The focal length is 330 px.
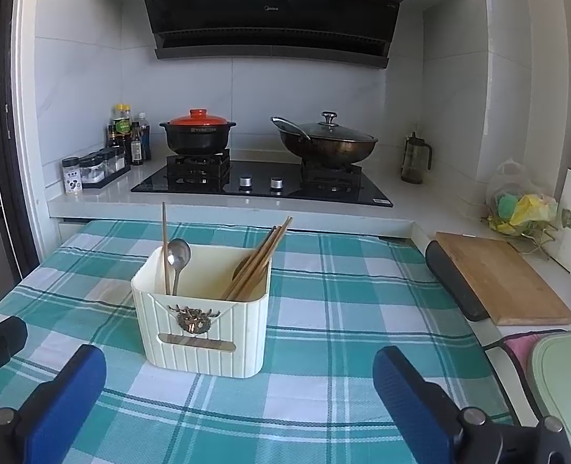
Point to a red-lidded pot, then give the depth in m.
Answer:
[198, 136], 0.951 m

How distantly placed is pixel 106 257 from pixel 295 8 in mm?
985

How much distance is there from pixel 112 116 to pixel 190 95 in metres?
0.333

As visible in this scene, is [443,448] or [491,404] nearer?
[443,448]

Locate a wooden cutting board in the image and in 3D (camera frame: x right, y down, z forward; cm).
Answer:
(504, 279), at (42.4, 8.1, 51.7)

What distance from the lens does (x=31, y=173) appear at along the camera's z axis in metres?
0.679

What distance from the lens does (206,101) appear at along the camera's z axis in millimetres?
1226

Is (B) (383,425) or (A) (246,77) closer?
(B) (383,425)

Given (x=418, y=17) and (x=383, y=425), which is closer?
(x=383, y=425)

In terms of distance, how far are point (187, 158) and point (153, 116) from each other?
0.404m

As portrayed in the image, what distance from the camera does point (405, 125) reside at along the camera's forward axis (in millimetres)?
1260

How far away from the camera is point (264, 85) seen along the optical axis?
1208mm

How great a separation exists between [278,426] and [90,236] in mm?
652

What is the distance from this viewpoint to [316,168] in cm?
99.6

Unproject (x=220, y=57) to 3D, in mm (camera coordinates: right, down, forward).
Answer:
(-237, -705, 1154)

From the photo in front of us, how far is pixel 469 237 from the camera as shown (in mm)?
687

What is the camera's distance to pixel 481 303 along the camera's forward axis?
1.525 feet

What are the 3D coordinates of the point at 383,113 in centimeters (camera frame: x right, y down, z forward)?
(41.6, -48.6, 124.7)

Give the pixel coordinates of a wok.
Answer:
[326, 141]

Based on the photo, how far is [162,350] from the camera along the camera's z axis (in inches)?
14.50
